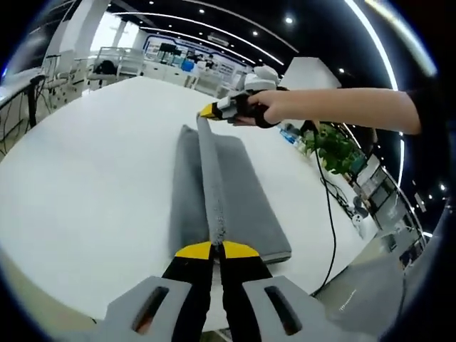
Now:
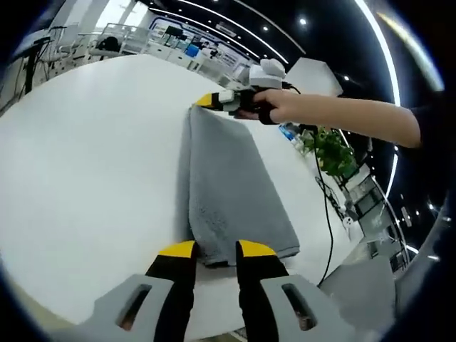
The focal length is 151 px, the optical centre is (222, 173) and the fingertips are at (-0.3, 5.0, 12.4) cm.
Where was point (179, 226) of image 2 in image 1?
[173, 234]
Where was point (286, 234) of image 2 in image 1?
[277, 240]
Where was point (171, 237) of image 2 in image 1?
[166, 244]
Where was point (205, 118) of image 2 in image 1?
[197, 137]
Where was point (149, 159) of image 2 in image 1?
[147, 179]
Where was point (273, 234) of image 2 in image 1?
[264, 239]
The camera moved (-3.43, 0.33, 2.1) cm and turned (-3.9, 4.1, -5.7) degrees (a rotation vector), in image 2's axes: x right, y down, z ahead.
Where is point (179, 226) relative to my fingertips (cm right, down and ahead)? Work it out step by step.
In image 1: (173, 234)
Lens distortion: too large to triangulate
Estimated depth ≈ 14.6 cm
Right of the camera ≈ -4.5 cm
Down from the camera ≈ 5.5 cm
Offset = (right, down, depth) - fingertips = (-4.5, 5.5, 14.6) - (-0.3, 5.0, 12.4) = (-4.2, 0.5, 2.2) cm
Between the fingers? no
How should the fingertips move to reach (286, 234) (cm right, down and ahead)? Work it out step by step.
In image 1: (277, 240)
Lens distortion: too large to triangulate
Estimated depth ≈ 19.2 cm
Right of the camera ≈ 9.2 cm
Down from the camera ≈ 8.9 cm
Offset = (right, down, depth) - fingertips = (9.2, 8.9, 19.2) - (-0.3, 5.0, 12.4) = (9.5, 3.9, 6.8) cm
Between the fingers? no
